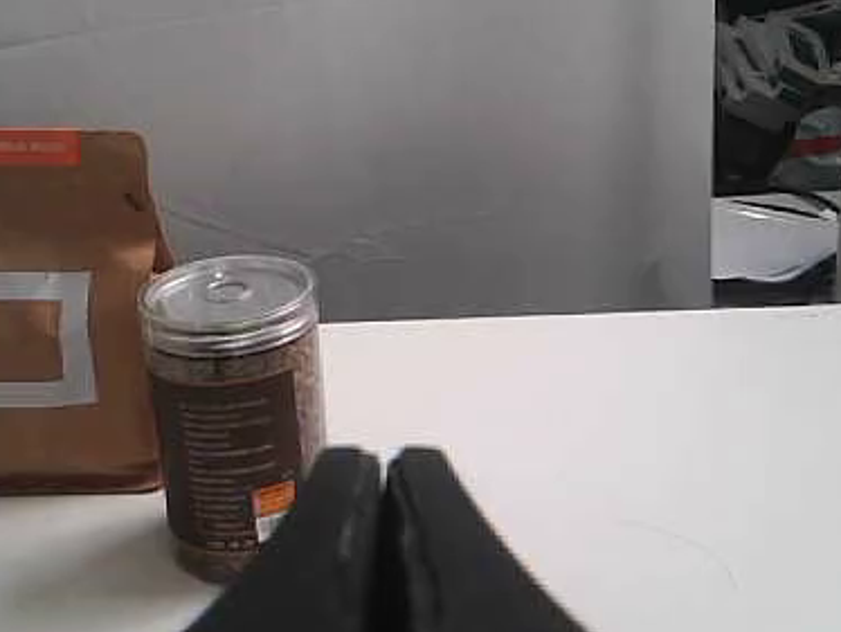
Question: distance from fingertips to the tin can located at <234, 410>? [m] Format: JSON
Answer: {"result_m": 0.336}

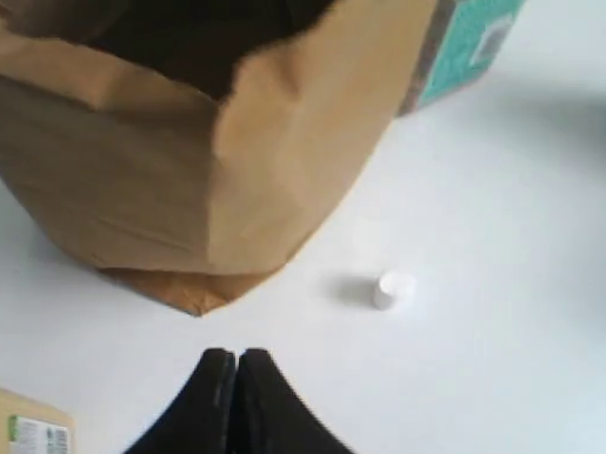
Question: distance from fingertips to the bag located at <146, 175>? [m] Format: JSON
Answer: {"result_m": 0.100}

